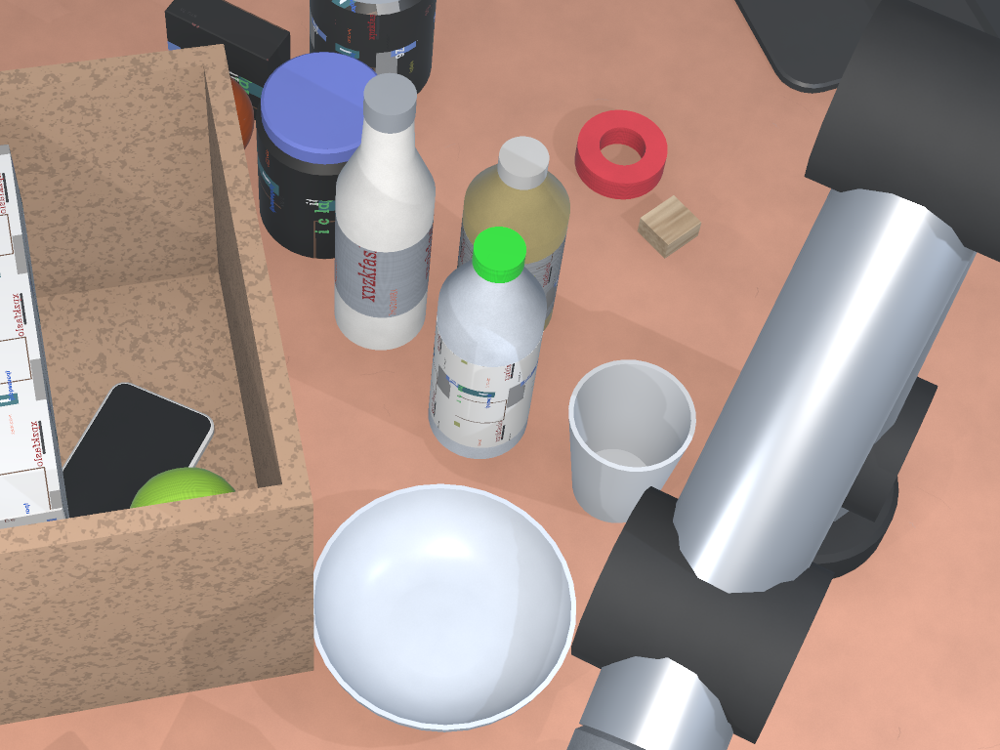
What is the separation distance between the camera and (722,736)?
99.0 centimetres

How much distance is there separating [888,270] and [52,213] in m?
0.59

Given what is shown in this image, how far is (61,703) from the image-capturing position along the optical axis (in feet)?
4.07

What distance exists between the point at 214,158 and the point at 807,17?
1.648 feet

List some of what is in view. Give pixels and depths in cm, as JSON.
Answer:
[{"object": "block", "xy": [669, 227], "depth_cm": 144.1}]

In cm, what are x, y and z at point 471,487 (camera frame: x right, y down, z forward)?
(-1.7, 6.8, 130.3)

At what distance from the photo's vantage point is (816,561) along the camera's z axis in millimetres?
1305

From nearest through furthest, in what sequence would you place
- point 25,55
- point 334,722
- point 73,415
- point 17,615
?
point 17,615, point 334,722, point 73,415, point 25,55

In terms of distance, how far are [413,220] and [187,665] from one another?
292 millimetres

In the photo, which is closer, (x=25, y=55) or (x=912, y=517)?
(x=912, y=517)

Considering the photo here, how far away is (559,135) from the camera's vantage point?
1493 mm

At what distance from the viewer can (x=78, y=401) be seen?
1.36m

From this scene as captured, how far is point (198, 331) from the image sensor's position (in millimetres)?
1389

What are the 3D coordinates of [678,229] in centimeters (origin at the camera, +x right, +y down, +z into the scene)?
(11.9, -9.8, 144.1)

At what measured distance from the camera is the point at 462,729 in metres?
1.23

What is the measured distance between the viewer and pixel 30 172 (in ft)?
4.19

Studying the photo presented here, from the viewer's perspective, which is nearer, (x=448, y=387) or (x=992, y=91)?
(x=992, y=91)

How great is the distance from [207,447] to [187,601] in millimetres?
204
